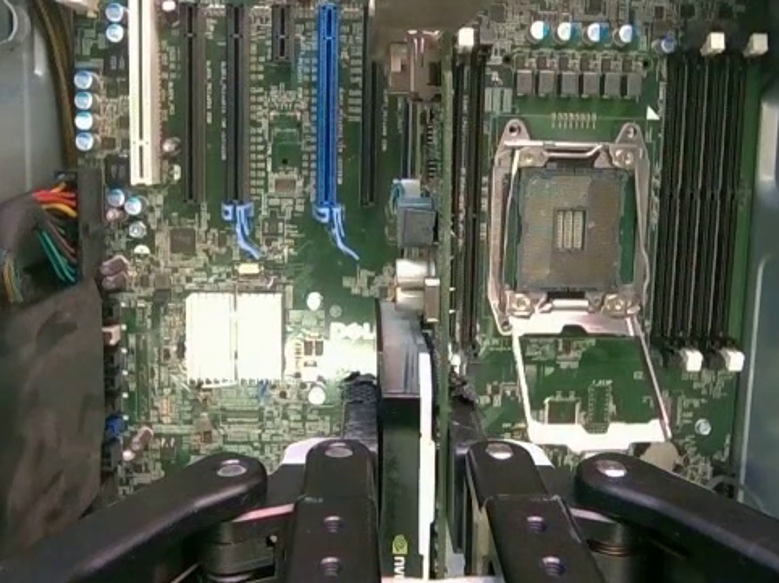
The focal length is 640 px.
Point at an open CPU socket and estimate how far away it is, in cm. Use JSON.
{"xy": [569, 222], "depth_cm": 30.2}
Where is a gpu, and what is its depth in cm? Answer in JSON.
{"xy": [401, 367], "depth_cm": 13.9}
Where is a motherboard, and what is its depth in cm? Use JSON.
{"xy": [262, 296], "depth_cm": 29.6}
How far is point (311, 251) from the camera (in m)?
0.299
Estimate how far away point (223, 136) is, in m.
0.292
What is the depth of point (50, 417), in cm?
23.0
